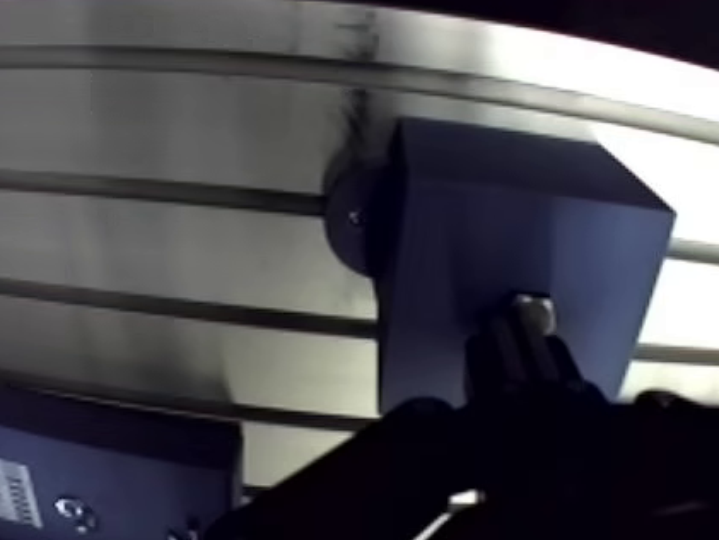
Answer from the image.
Give the range difference of the counter at x=103, y=120 relative to the blue block at x=521, y=207. Give it in inches.

2.4 inches farther.

Depth to the surface at x=694, y=358, please. Give it in inches.

It's 10.7 inches away.

The surface at x=538, y=315 or the surface at x=111, y=448, which one's closer?

Pretty sure it's the surface at x=538, y=315.

please estimate depth for the surface at x=578, y=347
Give it in inches.

Somewhere near 7.2 inches.

In this photo, does the surface at x=467, y=337 lie less than 4 inches from the point the shot was taken from?

No.

From the viewpoint of this shot, is the surface at x=513, y=322 under 10 inches away?

Yes.

Depth to the surface at x=555, y=82, please. Give it in inches.

About 8.5 inches.

